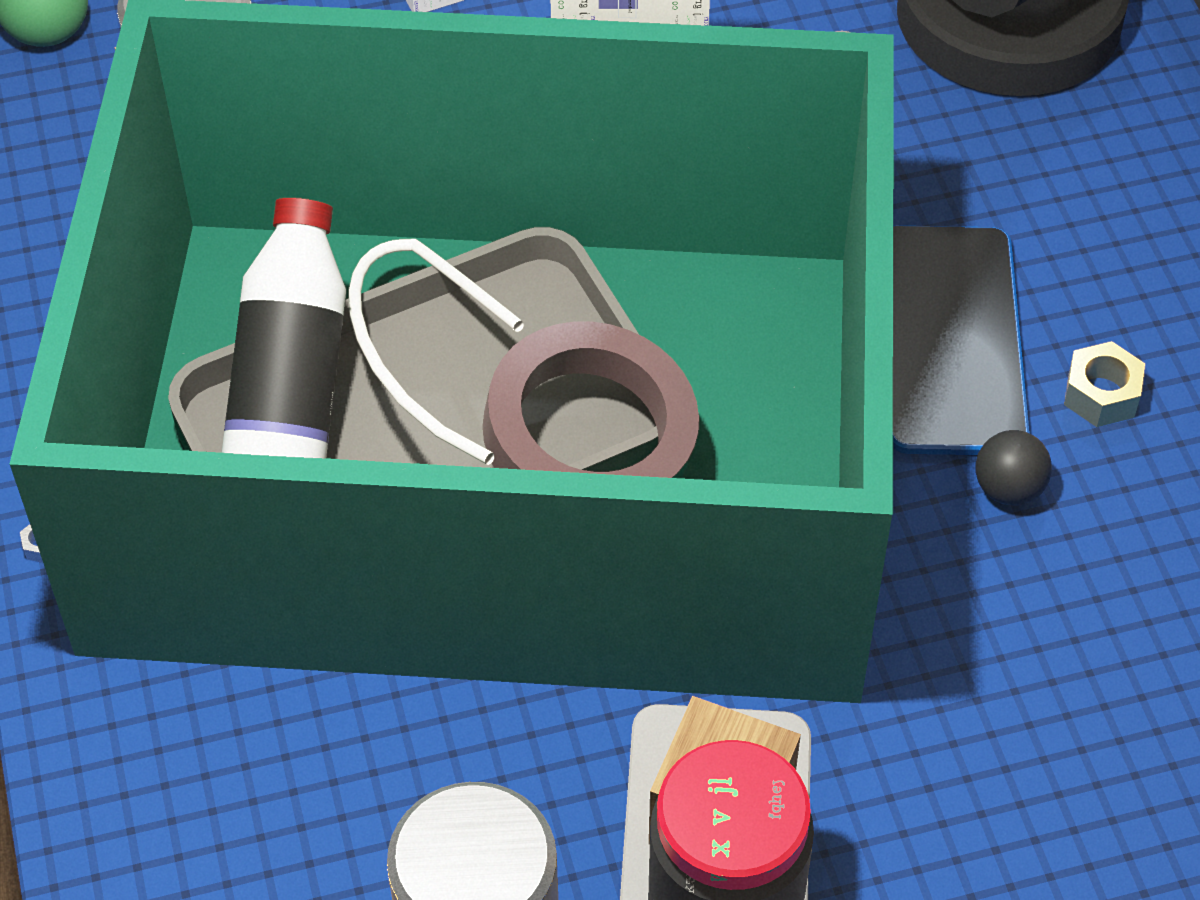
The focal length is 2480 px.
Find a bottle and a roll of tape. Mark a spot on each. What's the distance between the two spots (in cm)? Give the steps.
Bottle: at (287, 339), depth ≈ 126.6 cm
Roll of tape: at (599, 359), depth ≈ 130.1 cm
Difference in the image plane ≈ 16.0 cm
Depth difference = 130.1 - 126.6 = 3.5 cm
Distance = √(difference in the image plane² + depth difference²) = √(16.0² + 3.5²) = 16.4 cm
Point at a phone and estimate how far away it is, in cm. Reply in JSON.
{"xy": [955, 340], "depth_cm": 137.1}
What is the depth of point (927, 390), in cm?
135.1
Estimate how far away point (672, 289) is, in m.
1.399
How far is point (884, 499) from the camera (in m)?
1.113
